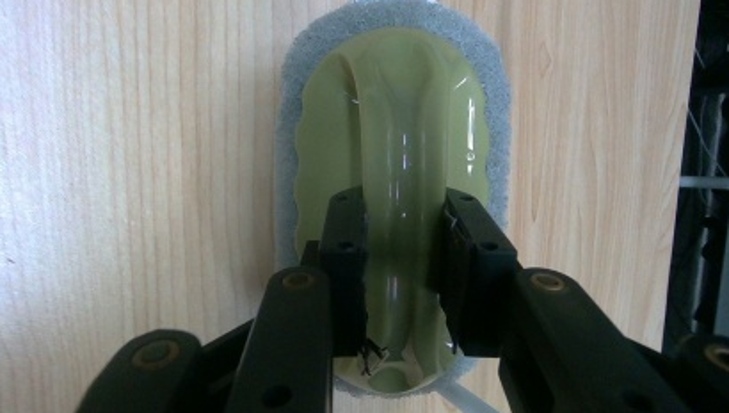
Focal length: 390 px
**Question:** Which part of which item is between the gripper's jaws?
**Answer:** The green handle of a scrubber with a grey pad is between the jaws.

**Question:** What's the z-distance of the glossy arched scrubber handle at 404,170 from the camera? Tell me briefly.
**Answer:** The camera sees the glossy arched scrubber handle at 404,170 at a depth of 0.092 metres.

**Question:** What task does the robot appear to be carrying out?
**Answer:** It appears to be grasping a handheld scrubber, perhaps to pick it up or wipe the surface.

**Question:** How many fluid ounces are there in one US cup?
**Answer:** There are 8 US fluid ounces in one US cup.

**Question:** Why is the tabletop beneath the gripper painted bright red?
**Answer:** The tabletop isn't bright red; it has a light wood-grain look.

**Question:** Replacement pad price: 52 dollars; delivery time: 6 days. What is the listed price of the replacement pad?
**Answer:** 52 dollars

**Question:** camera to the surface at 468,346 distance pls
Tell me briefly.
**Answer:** The surface at 468,346 sits 0.082 metres from the camera.

